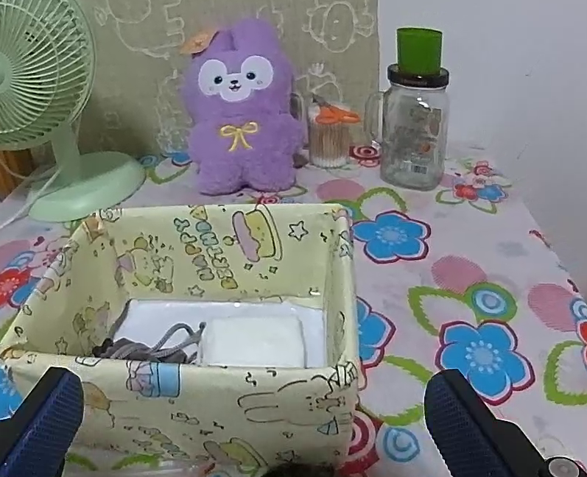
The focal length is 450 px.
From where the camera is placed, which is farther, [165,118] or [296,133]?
[165,118]

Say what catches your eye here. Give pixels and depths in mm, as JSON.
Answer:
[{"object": "yellow cartoon-print box", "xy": [183, 408], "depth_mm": 212}, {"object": "flowered tablecloth", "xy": [478, 290], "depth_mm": 381}, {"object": "folded white cloth", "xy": [253, 341], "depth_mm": 300}]

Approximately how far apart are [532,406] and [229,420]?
21.5 centimetres

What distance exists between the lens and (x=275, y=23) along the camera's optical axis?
0.558 metres

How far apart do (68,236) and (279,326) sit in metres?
0.310

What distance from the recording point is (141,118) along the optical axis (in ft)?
2.082

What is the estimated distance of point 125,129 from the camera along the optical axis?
64.4 centimetres

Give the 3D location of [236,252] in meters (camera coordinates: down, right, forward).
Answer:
(0.011, -0.043, 0.337)

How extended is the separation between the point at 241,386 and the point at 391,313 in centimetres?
19.4

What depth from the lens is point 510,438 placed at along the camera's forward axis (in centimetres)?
8.0

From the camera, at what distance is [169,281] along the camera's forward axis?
0.353 m

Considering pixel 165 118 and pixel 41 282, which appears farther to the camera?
pixel 165 118

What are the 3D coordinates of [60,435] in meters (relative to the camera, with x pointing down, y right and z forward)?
(0.047, -0.054, 0.089)

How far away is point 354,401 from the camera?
8.30 inches

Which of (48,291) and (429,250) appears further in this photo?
(429,250)

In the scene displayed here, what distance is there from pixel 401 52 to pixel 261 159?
0.668 ft

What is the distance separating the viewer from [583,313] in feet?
1.135

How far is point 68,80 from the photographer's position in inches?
16.02
